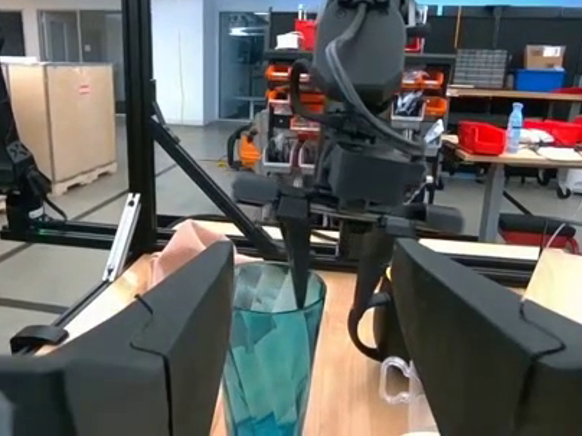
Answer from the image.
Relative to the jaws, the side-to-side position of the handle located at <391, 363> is 11 cm to the right.
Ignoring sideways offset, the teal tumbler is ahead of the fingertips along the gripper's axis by 17 cm.
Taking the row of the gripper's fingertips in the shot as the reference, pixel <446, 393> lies below it.
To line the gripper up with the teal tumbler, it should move 1 cm to the left and 16 cm down.
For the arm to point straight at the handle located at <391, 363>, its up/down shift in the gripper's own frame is 28 cm down.
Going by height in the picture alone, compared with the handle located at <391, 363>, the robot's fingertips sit higher.
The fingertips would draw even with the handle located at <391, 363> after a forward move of 28 cm.
